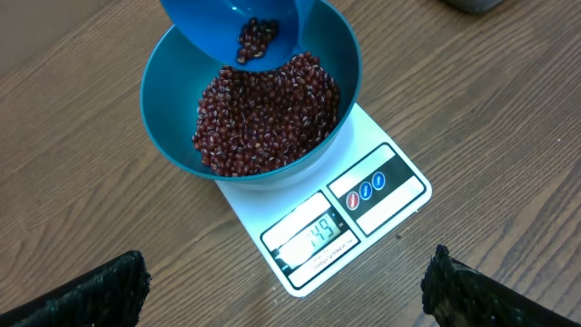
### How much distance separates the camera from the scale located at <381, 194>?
25.5 centimetres

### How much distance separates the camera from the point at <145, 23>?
40.0 centimetres

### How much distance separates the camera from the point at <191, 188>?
30.5 centimetres

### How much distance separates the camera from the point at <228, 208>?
29.1 centimetres

